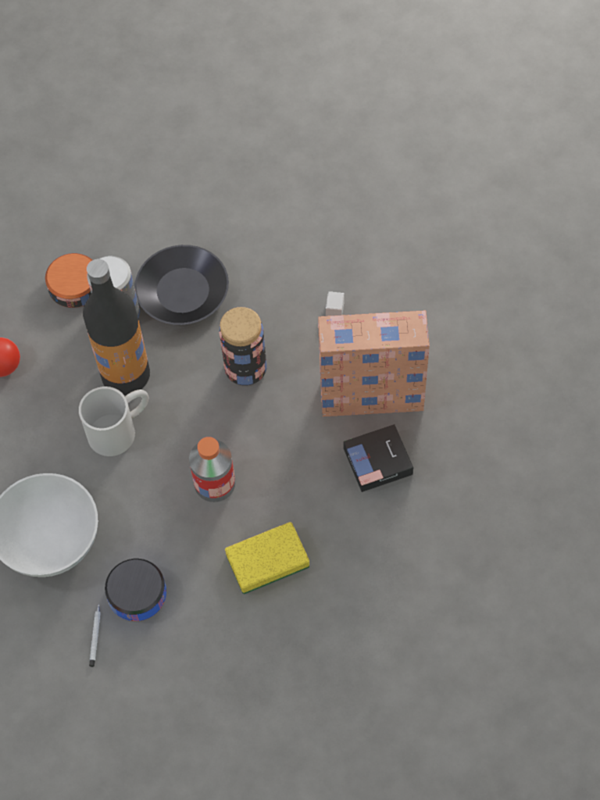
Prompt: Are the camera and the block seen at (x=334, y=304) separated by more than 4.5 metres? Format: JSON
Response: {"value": false}

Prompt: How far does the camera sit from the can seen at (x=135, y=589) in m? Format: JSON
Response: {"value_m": 2.2}

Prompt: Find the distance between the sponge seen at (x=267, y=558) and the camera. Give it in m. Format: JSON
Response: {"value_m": 2.2}

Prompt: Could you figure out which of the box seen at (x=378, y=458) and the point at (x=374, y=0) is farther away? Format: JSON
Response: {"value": "point at (x=374, y=0)"}

